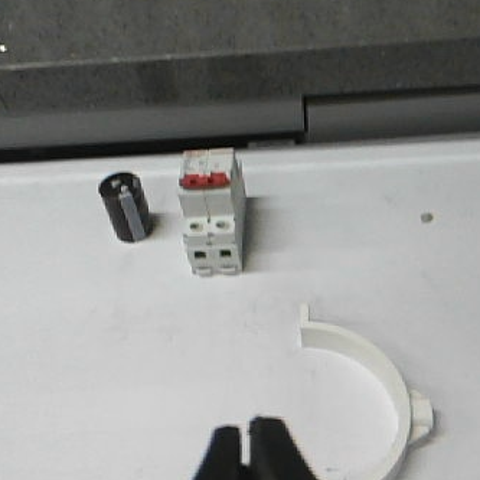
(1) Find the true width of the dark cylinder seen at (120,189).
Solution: 2.7 cm
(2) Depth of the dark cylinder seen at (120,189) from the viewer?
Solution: 49.3 cm
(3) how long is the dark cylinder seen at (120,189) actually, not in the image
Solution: 5.0 cm
